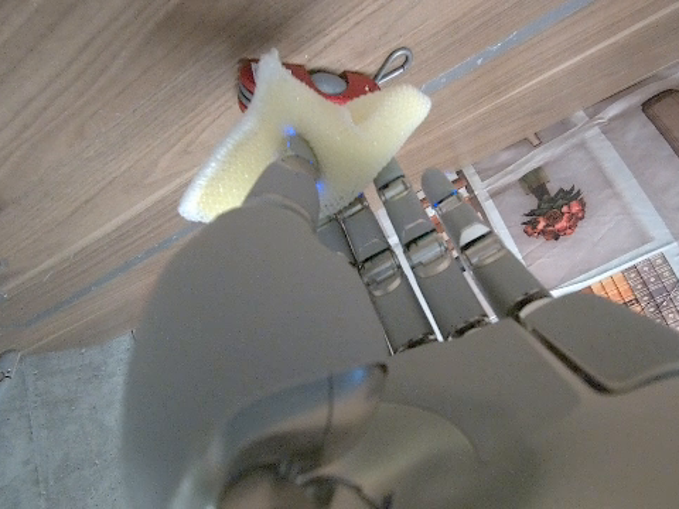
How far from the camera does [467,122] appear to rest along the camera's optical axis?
0.40 meters

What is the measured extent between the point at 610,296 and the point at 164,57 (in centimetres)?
57.9

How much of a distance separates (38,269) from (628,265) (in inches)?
30.44

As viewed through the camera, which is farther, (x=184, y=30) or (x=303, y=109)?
(x=184, y=30)

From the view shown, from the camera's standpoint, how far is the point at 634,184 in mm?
422

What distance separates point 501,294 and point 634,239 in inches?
19.51

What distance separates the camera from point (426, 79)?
0.30m

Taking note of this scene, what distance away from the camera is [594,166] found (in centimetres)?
44.9

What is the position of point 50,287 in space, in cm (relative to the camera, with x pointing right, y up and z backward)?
(-38.0, -4.2, -46.9)

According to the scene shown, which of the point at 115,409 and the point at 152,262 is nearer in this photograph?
the point at 152,262

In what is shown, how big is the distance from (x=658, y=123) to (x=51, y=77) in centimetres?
67.7

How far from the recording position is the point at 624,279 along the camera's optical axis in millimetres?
416

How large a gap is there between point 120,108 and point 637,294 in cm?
62.3

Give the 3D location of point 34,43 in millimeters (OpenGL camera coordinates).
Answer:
(-158, 102, -190)

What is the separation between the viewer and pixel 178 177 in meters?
0.33

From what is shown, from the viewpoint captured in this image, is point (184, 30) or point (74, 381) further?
point (74, 381)

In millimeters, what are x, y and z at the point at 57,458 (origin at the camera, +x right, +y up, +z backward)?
(-581, -394, -724)

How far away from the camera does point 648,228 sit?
1.339ft

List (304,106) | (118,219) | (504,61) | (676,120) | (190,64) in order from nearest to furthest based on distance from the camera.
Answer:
(304,106) < (190,64) < (504,61) < (118,219) < (676,120)

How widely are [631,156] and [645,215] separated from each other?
0.09 meters

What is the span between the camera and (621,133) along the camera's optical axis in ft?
1.44

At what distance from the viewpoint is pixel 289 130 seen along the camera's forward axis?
126 mm

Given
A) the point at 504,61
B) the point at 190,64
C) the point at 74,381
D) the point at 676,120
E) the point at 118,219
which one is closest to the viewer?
the point at 190,64
